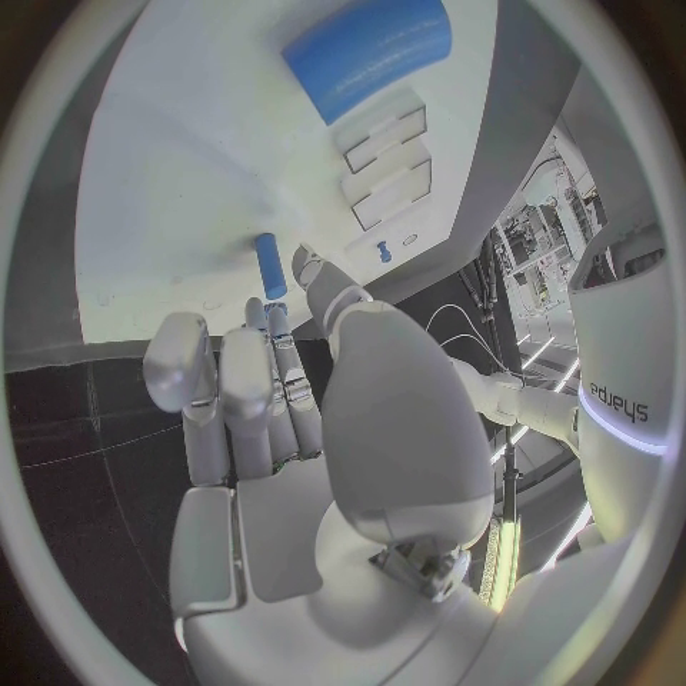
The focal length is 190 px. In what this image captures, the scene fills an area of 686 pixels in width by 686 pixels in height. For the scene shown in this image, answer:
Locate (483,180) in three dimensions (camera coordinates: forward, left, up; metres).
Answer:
(0.164, -0.183, 0.161)

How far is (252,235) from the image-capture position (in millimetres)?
134

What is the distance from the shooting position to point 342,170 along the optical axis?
0.113 metres

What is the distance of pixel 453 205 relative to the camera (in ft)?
0.653

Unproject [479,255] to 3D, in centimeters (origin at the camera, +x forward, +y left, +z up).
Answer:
(57.5, -53.8, 26.3)

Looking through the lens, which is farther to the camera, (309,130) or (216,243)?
(216,243)

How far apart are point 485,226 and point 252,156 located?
0.448 m

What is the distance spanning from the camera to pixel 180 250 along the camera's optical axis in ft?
0.354

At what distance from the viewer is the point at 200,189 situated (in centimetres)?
8.0

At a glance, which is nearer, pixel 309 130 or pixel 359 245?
pixel 309 130

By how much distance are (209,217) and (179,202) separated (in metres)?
0.023

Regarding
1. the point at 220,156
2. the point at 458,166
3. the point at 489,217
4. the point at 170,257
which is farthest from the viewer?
the point at 489,217

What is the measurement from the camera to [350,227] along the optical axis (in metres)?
0.177

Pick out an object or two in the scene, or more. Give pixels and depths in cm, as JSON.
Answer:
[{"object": "small blue peg", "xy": [270, 266], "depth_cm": 12.7}]

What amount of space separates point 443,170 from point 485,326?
0.705 m

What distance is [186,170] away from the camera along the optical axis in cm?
6.6

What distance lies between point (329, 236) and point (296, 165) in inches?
3.24

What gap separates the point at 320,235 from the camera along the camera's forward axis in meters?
0.171
